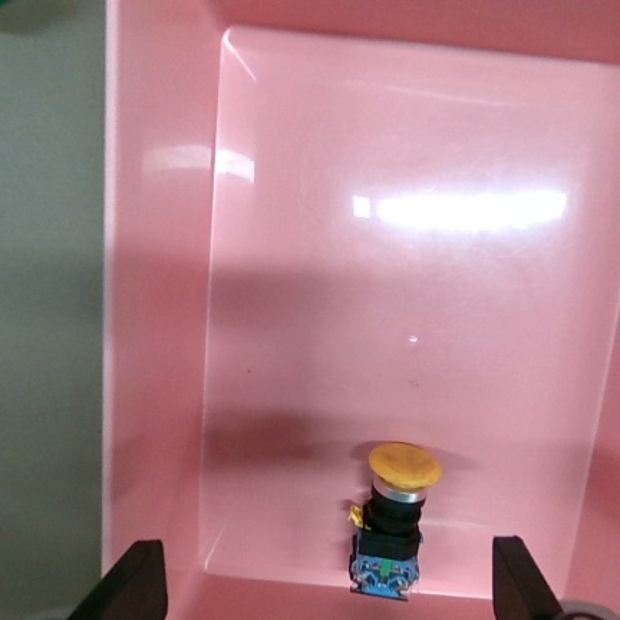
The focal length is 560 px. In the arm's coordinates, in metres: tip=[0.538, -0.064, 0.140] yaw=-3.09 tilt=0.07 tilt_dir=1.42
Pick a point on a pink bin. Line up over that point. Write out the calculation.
Pink bin: pixel (485, 233)
Going straight down, the gripper lands at: (347, 408)
Gap right in the picture ≈ 0.073 m
Gap up in the picture ≈ 0.093 m
Picture right, in the arm's axes = (cos(yaw), sin(yaw)) = (cos(-3.09), sin(-3.09)) = (-0.999, -0.052)
Picture up, in the arm's axes = (-sin(yaw), cos(yaw)) = (0.052, -0.999)
Move = gap right * picture right + gap up * picture up = 0.073 * (-0.999, -0.052) + 0.093 * (0.052, -0.999) = (-0.068, -0.097) m
Target = tip + move = (0.538, -0.064) + (-0.068, -0.097) = (0.470, -0.161) m
Distance to move = sqrt((-0.068)^2 + (-0.097)^2) = 0.118 m
Lined up already (within 0.02 m)? 0.118 >= 0.02, so no
